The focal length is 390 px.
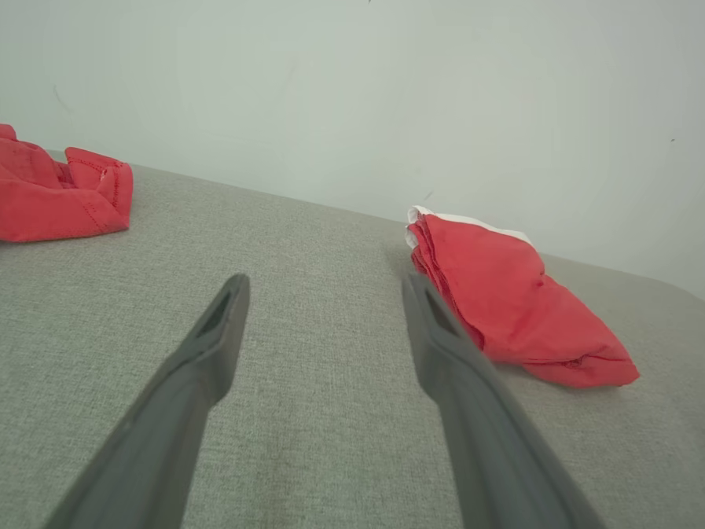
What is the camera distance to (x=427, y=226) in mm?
331

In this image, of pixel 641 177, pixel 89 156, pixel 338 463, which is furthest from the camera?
pixel 641 177

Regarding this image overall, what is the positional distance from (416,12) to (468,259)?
0.414m

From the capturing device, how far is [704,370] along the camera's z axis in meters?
0.375

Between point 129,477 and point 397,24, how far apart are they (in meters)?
0.623

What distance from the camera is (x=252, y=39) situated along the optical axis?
532 mm

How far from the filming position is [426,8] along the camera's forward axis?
0.542 meters

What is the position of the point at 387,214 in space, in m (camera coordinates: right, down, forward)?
(0.062, -0.087, 0.685)

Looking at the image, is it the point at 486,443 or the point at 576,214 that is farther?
the point at 576,214

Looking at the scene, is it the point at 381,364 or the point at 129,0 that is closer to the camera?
the point at 381,364

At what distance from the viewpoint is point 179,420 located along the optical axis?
0.063m

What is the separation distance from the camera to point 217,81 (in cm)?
55.0

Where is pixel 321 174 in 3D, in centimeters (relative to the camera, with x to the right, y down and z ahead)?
(-5.0, -14.9, 63.5)

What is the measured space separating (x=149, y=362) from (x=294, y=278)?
0.128 meters

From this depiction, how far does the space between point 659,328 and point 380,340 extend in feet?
1.146

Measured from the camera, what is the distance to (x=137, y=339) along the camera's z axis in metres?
0.214

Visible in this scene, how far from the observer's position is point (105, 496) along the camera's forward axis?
5.0 centimetres

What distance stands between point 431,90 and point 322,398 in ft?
1.727

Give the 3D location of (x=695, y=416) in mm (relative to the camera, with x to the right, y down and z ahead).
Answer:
(270, 120, 307)

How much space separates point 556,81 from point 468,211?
0.770ft

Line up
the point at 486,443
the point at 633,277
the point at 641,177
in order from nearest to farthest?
the point at 486,443, the point at 633,277, the point at 641,177

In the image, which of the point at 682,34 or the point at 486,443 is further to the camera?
the point at 682,34

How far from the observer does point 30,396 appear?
17.1 centimetres
